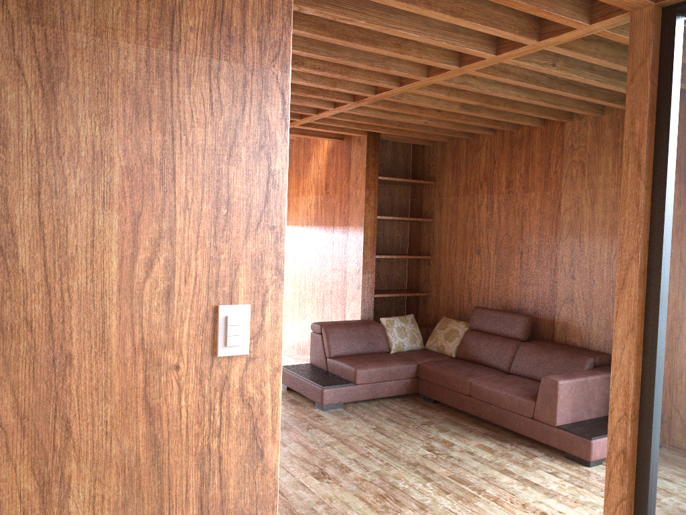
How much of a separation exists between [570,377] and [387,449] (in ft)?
4.21

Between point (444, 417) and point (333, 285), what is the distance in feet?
6.79

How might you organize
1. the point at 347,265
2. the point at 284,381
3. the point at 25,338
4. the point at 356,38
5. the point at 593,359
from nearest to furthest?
the point at 25,338 < the point at 356,38 < the point at 593,359 < the point at 284,381 < the point at 347,265

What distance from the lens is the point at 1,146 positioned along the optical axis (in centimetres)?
119

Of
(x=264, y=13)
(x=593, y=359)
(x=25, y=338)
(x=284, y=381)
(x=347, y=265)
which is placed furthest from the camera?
(x=347, y=265)

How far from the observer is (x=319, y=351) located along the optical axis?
517 centimetres

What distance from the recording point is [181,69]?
1.37m

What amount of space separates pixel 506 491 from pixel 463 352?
197cm

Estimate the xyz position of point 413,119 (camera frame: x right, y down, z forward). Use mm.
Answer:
(499, -1162, 4869)

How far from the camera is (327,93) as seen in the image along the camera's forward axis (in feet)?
13.5

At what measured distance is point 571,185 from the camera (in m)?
4.64

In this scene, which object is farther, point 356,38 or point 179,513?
point 356,38

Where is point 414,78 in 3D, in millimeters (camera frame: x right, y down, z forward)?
(367, -1085, 3542)

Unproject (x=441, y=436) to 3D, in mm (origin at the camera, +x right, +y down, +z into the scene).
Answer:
(604, 1196, 4057)

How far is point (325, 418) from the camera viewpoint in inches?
171

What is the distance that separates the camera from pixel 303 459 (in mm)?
3553

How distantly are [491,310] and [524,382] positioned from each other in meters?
0.87

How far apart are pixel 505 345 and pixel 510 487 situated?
1.67m

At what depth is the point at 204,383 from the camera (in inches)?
56.6

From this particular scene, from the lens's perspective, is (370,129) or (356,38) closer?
(356,38)

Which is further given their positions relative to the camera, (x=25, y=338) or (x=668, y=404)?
(x=668, y=404)

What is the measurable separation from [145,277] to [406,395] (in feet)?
13.0

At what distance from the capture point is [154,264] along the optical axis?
4.46ft
